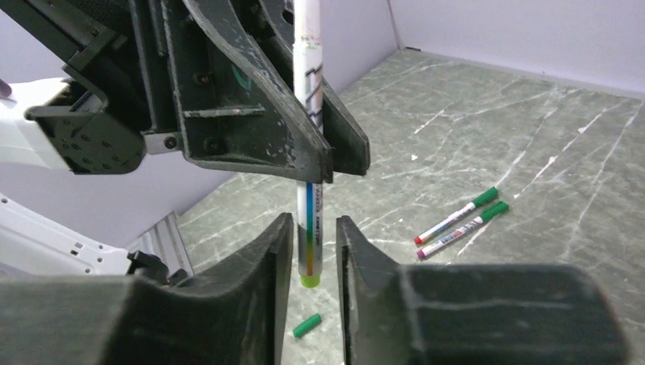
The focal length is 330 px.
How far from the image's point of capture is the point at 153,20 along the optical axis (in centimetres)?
14.3

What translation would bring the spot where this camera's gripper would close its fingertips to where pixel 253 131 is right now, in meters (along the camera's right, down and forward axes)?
(-0.025, -0.039, -0.013)

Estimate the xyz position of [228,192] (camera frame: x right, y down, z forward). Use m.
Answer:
(-0.224, 0.025, 0.741)

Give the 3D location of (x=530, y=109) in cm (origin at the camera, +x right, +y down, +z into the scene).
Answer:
(34.5, -12.1, 55.9)

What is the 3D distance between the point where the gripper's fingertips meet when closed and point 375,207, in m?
0.407

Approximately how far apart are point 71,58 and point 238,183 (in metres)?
0.558

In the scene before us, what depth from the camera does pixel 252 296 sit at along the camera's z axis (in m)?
0.075

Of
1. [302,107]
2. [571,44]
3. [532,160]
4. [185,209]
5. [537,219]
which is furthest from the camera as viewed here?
[185,209]

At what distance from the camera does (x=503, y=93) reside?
0.611 metres

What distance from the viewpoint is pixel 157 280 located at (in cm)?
46.4

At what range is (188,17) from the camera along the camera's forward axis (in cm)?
13.9

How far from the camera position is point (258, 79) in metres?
0.118

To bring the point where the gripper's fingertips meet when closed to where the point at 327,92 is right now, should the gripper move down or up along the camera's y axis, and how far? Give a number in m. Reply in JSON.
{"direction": "up", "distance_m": 0.052}

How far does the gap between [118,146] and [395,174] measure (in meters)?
0.438

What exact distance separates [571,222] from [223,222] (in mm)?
586

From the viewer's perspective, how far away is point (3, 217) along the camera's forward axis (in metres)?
0.352

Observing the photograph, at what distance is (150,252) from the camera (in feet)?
2.283

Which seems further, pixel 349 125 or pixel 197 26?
pixel 197 26

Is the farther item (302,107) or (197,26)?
(197,26)

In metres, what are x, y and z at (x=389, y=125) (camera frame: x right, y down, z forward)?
(0.125, -0.115, 0.679)

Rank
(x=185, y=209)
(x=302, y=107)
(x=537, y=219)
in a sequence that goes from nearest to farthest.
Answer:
(x=302, y=107) < (x=537, y=219) < (x=185, y=209)

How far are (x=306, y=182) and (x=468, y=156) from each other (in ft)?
1.583

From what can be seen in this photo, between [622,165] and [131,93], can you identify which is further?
[622,165]

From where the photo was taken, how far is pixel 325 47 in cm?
78.9

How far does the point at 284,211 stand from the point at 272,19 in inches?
19.85

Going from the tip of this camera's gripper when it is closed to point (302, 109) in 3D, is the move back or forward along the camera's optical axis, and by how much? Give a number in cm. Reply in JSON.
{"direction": "back", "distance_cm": 3.5}

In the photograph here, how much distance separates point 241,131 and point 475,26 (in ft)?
2.292
